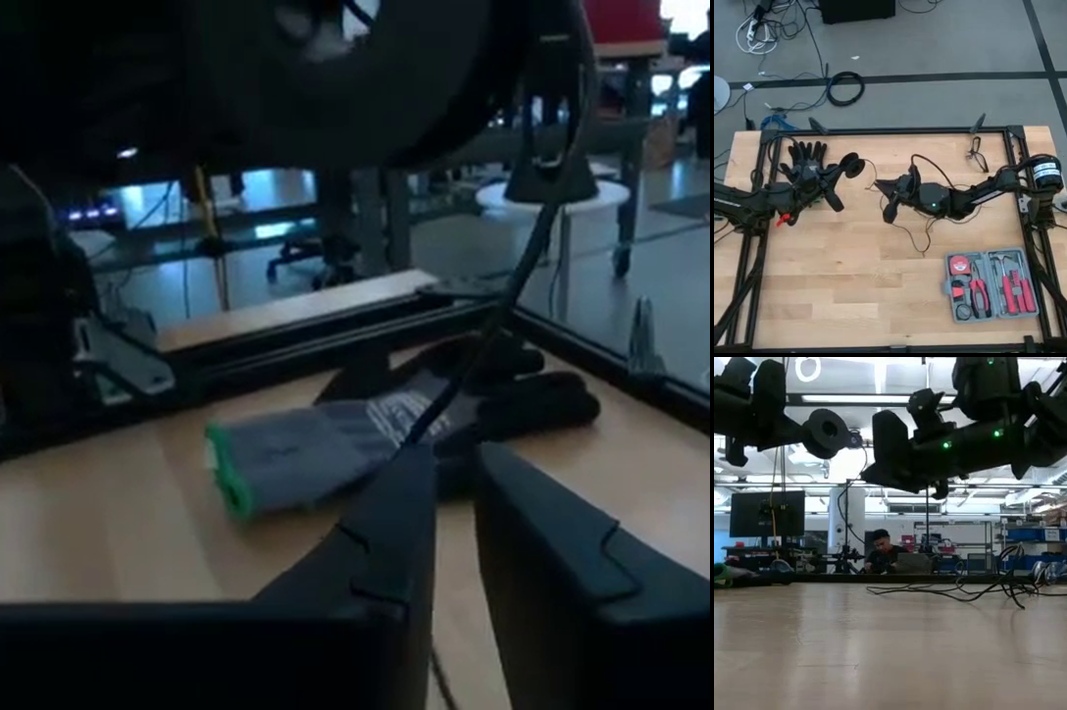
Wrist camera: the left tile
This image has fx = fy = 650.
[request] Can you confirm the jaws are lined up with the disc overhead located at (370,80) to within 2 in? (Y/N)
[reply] N
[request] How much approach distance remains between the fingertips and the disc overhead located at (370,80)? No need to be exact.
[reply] 0.04 m
